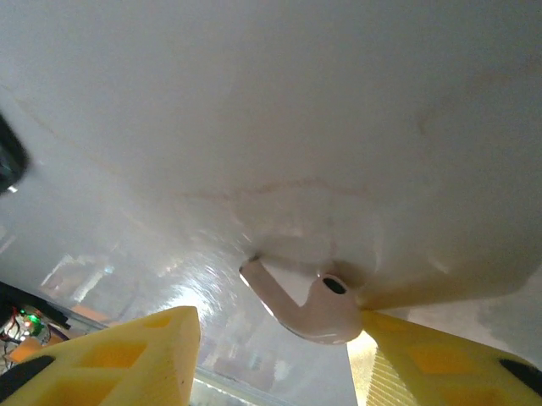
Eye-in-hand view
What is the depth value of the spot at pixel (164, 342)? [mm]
approximately 69 millimetres
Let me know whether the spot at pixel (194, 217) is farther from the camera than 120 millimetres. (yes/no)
no
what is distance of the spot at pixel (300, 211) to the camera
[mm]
approximately 66 millimetres
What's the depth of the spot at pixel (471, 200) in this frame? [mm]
approximately 49 millimetres
